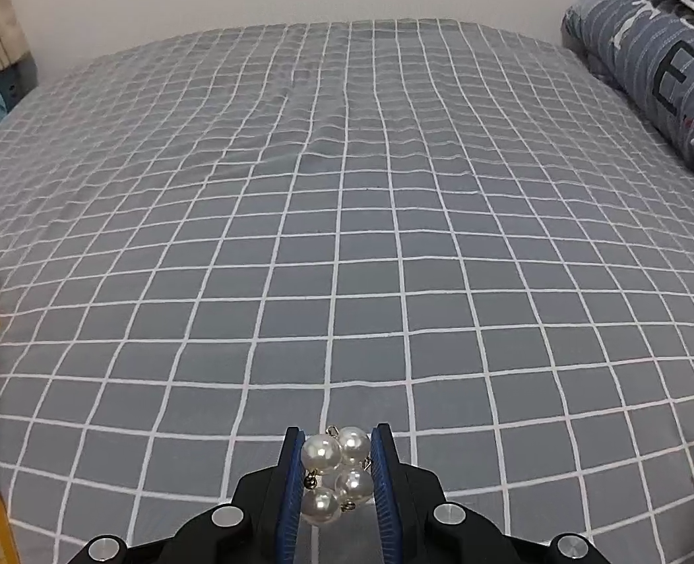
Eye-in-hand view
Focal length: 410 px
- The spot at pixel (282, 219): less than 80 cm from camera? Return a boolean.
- true
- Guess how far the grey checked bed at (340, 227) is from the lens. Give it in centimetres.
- 35.1 cm
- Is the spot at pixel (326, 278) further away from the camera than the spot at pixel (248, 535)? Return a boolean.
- true
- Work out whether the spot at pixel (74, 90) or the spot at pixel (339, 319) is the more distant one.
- the spot at pixel (74, 90)
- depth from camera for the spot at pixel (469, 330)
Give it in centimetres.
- 26.4 cm
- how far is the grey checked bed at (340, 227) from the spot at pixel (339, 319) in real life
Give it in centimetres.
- 10.6 cm
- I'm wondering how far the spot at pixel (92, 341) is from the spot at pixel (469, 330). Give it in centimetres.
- 27.2 cm
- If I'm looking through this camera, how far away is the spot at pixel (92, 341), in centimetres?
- 25.8 cm
